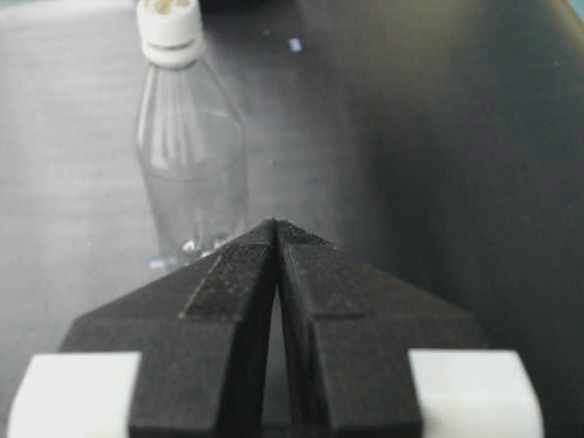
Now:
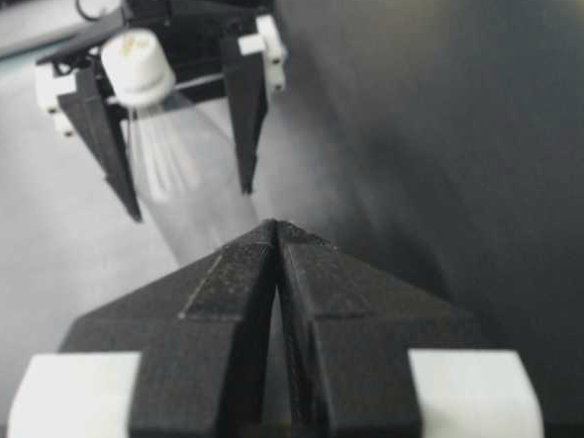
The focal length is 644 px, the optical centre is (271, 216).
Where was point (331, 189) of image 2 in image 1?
[323, 190]
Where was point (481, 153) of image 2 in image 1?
[477, 185]
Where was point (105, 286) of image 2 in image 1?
[76, 242]
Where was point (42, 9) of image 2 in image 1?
out of view
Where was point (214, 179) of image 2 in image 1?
[219, 156]
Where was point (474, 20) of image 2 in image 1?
[490, 54]
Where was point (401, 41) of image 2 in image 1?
[415, 59]
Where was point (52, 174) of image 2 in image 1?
[39, 118]
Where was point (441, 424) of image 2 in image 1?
on the gripper
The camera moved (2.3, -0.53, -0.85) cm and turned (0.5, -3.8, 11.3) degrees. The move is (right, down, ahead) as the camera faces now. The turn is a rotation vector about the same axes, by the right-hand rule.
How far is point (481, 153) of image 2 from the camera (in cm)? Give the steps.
Same point in image 1: (477, 185)
Lens distortion: small
Corrected for the turn = (477, 185) rotated by (-0.5, 3.8, -11.3) degrees = (515, 145)
Disparity in x = 515 - 481 = 34 px
Pixels from centre = 515 - 271 = 244 px
Depth = (focal length * move right - pixels from centre * move ahead) / disparity = (644 * 2.3 - 244 * (-0.85)) / 34 = (1481.2 - (-207.4)) / 34 = 1688.6 / 34 = 49.7 cm
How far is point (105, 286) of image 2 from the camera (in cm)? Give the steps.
Same point in image 1: (76, 242)
Lens distortion: small
Corrected for the turn = (76, 242) rotated by (-0.5, 3.8, -11.3) degrees = (131, 280)
Disparity in x = 131 - 105 = 26 px
Pixels from centre = 131 - 271 = -140 px
Depth = (focal length * move right - pixels from centre * move ahead) / disparity = (644 * 2.3 - (-140) * (-0.85)) / 26 = (1481.2 - 119) / 26 = 1362.2 / 26 = 52.4 cm
